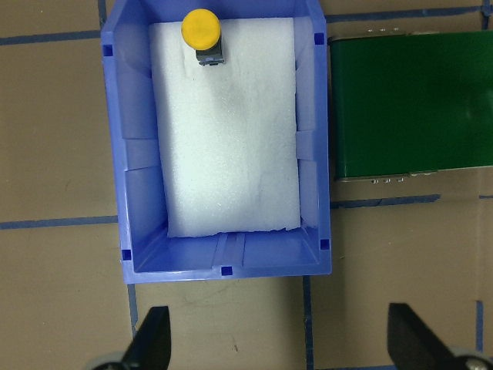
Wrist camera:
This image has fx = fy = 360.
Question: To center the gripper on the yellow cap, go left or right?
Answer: Left

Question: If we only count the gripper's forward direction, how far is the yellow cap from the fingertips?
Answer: 0.204 m

